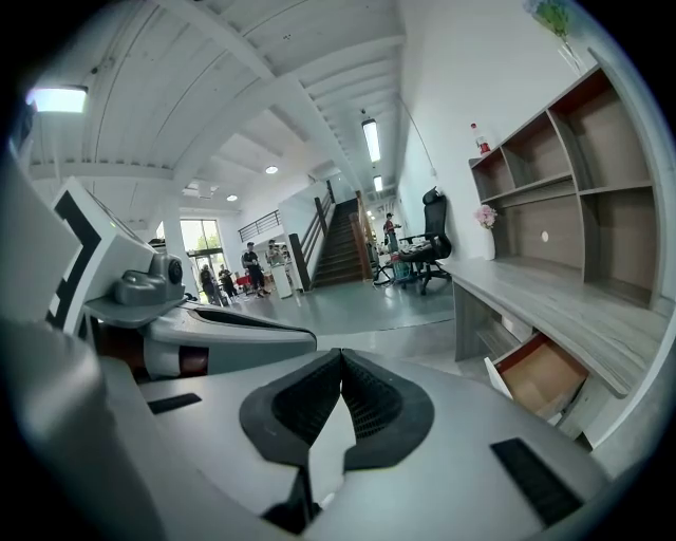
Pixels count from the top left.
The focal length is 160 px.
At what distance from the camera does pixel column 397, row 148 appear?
Pixel column 397, row 148 is at a depth of 9.1 ft.
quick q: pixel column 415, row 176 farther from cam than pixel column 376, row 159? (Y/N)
N
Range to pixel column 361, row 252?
Measured from the camera, pixel column 361, row 252 is 9.4 ft away.
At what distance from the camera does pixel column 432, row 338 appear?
The camera is separated from pixel column 432, row 338 by 3.5 ft.
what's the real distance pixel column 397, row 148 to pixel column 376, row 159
Pixel column 397, row 148 and pixel column 376, row 159 sit about 2.1 ft from each other.
